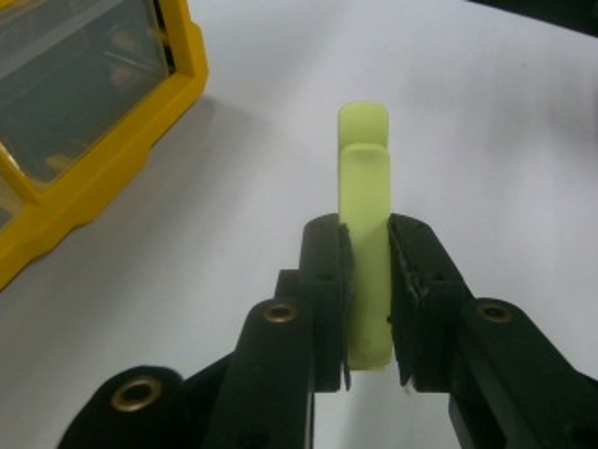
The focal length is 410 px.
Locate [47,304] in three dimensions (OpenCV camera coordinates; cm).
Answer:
(-12.3, 3.9, 20.7)

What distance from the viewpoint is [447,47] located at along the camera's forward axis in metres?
0.346

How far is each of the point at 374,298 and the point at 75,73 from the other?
196 mm

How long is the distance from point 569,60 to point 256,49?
0.275 m

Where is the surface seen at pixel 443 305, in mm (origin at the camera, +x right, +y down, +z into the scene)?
(26, 15, 71)

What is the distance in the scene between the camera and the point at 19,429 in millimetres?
176

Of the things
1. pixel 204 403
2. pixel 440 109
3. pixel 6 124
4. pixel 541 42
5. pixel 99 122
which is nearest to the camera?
pixel 204 403

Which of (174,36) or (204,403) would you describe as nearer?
(204,403)

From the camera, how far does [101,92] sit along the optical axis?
227 mm

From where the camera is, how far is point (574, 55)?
35.0 centimetres

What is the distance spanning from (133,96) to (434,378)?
0.785 ft

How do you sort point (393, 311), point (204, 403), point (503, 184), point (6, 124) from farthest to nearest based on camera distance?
point (503, 184) > point (6, 124) > point (393, 311) > point (204, 403)

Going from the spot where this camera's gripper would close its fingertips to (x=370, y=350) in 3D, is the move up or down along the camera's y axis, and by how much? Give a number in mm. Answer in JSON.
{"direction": "down", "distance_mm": 19}

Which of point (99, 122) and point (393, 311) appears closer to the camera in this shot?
point (393, 311)

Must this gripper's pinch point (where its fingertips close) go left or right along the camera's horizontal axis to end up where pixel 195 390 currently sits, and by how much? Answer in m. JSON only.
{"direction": "left", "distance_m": 0.033}

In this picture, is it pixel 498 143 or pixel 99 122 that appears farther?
pixel 498 143

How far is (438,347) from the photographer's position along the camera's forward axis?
7.4cm

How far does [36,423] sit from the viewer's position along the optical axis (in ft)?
0.582

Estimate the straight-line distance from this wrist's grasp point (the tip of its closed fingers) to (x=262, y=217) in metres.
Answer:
0.134

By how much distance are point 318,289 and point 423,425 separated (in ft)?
0.470

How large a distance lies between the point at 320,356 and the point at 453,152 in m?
0.237

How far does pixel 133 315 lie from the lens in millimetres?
205

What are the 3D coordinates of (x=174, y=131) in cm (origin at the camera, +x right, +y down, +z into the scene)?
(-8.3, -6.2, 27.7)

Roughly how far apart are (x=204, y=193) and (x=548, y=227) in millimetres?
214

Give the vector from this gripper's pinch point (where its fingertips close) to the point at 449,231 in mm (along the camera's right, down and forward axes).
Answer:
(74, -4, 126)

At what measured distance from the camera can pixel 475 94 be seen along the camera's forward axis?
1.024ft

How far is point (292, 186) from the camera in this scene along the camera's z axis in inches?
10.04
